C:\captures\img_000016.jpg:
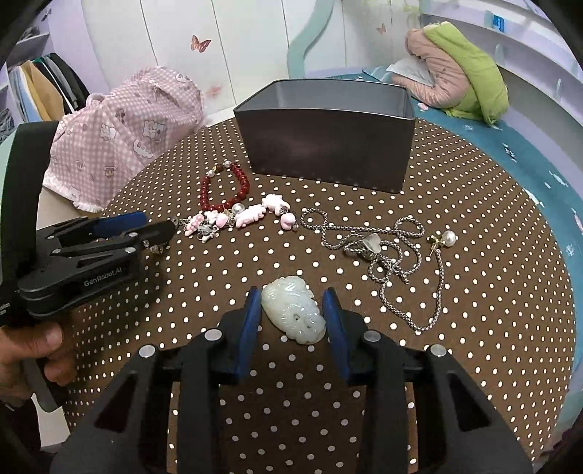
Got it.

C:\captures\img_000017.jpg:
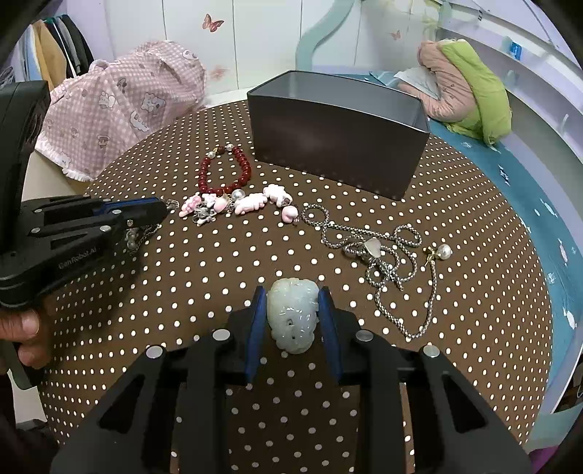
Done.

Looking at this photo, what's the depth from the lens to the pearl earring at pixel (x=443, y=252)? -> 138 mm
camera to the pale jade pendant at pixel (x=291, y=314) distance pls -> 107 mm
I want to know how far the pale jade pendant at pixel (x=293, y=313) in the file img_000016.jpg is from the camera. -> 116 mm
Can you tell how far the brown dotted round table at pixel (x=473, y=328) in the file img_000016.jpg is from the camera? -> 97 mm
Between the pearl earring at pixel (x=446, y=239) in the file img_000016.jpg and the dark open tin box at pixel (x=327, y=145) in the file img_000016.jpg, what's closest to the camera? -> the pearl earring
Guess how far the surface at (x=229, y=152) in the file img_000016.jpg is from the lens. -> 250 mm
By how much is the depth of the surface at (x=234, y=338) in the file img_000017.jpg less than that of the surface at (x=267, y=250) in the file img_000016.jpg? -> 86 mm
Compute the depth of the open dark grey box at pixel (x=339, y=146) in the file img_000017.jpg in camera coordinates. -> 160 mm
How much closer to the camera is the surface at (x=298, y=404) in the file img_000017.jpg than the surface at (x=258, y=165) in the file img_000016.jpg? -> 111 mm
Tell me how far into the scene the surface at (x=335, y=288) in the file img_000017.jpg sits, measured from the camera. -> 133 mm
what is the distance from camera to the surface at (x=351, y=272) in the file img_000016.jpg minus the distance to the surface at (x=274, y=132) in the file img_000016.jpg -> -30 mm
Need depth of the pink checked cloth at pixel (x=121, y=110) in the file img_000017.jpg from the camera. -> 462 mm
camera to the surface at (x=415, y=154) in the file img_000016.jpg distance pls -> 202 mm
